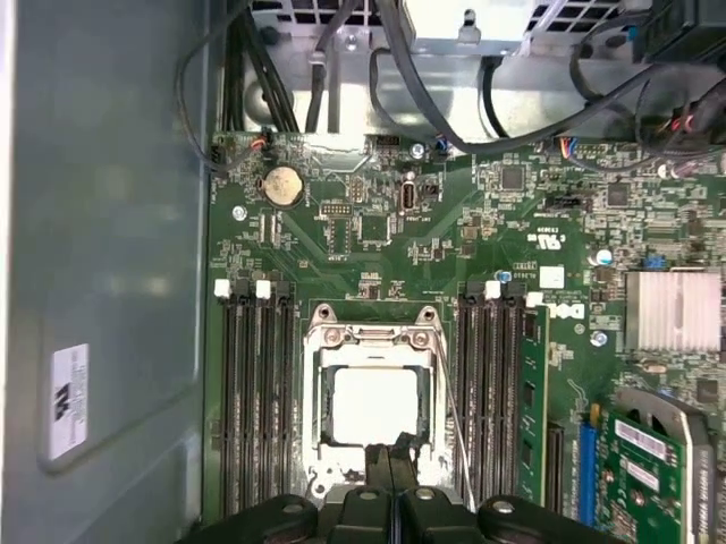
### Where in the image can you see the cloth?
can't see any cloth

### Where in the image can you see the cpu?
(376,405)

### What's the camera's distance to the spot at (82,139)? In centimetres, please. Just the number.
13.4

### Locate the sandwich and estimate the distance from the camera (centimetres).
not in frame

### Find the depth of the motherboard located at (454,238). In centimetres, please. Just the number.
24.4

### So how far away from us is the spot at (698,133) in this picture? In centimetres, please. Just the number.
24.3

